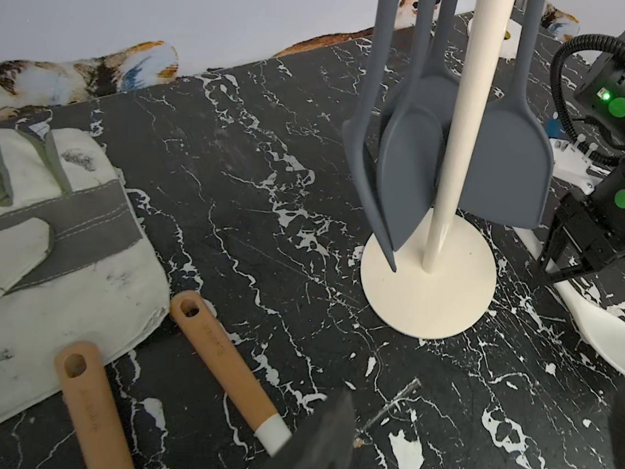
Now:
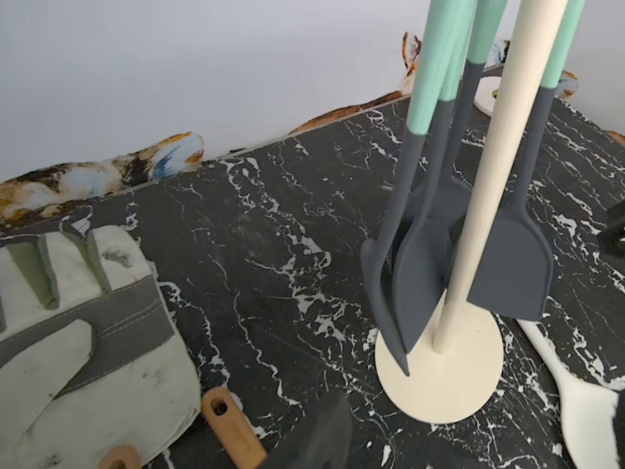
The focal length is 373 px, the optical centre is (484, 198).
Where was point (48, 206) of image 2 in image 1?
[3, 109]
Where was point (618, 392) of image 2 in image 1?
[615, 317]
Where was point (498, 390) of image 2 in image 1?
[490, 311]
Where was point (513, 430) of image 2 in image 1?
[504, 349]
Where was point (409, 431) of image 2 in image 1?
[395, 345]
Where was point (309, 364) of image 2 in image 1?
[289, 276]
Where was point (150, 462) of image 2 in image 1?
[114, 362]
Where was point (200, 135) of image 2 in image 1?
[173, 47]
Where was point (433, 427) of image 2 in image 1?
[421, 342]
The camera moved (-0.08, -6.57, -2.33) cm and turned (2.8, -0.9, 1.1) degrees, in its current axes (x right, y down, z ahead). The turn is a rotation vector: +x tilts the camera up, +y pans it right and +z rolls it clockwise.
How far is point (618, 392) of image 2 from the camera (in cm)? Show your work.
In image 1: (615, 317)
Lens distortion: small, but non-square pixels can throw off triangulation
Depth by eye ~ 42.3 cm
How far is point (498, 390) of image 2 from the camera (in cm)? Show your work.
In image 1: (490, 311)
Lens distortion: small, but non-square pixels can throw off triangulation
Depth by eye ~ 39.4 cm
